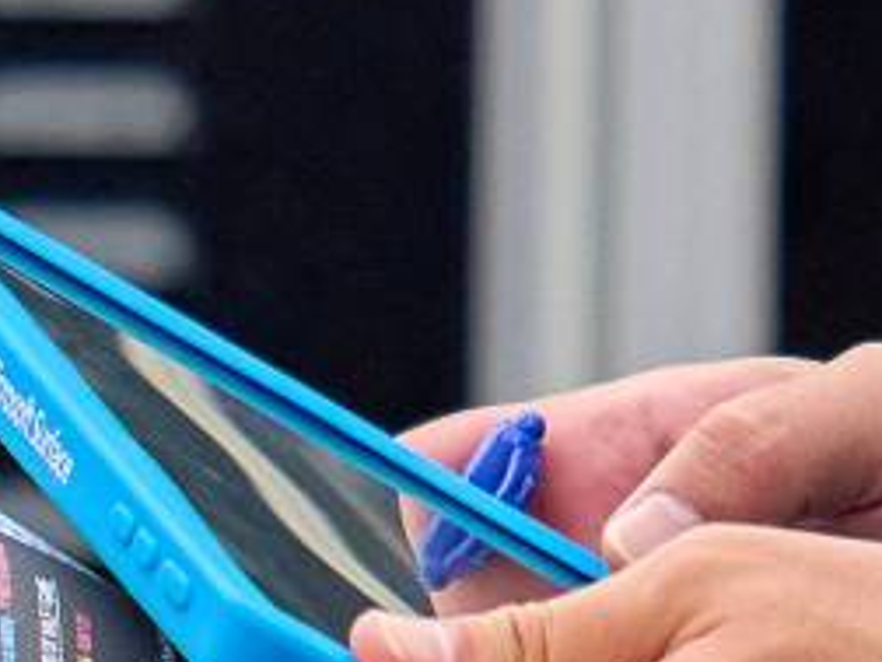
Edge to edge, the blue stylus pen spans 15 millimetres.
The range from the camera to the blue stylus pen is 1152 millimetres.
In camera coordinates, the tablet has a depth of 993 millimetres.
